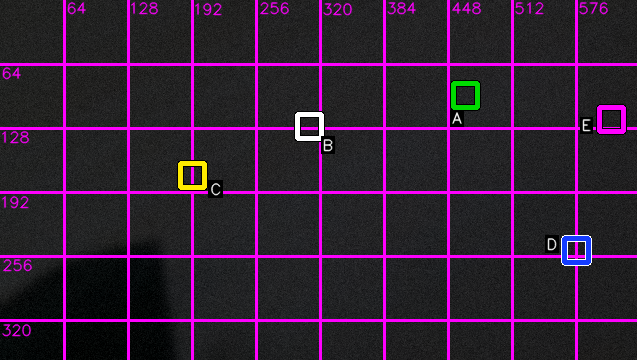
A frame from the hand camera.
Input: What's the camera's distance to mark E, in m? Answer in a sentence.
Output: Seen from the camera, mark E lies at a depth of 0.109 m.
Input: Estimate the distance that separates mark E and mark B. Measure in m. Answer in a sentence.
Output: From mark E to mark B it is 0.046 m.
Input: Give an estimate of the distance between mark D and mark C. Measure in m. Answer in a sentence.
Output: The direct distance between mark D and mark C works out to 0.058 m.
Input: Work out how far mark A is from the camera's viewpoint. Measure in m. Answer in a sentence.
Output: Looking through the camera, mark A is about 0.116 m away.
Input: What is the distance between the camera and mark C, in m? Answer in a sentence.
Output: By my estimate, mark C is 0.118 m from the camera.
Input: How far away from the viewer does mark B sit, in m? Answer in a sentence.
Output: Looking through the camera, mark B is about 0.119 m away.
